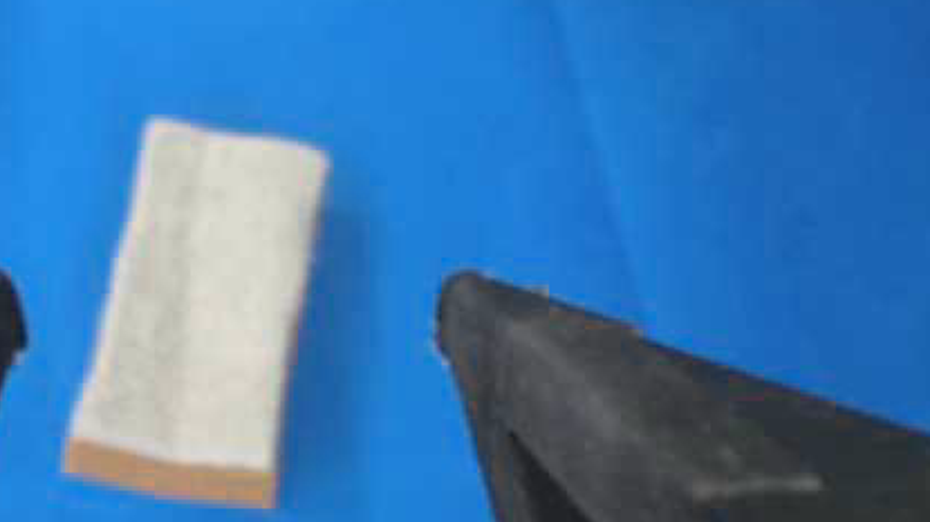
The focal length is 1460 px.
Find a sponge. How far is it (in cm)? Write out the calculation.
Position in the image: (200, 305)
Endpoints: (167, 496), (225, 131)
Size in pixels = √((225 - 167)² + (496 - 131)²) = 370 px
True size ≈ 11.2 cm
Distance from the camera = focal length · true size / size in pixels = 1460 · 11.2 / 370 = 44.2 cm
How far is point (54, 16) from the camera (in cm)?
49.8
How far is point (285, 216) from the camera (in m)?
0.428
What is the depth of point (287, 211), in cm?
42.9
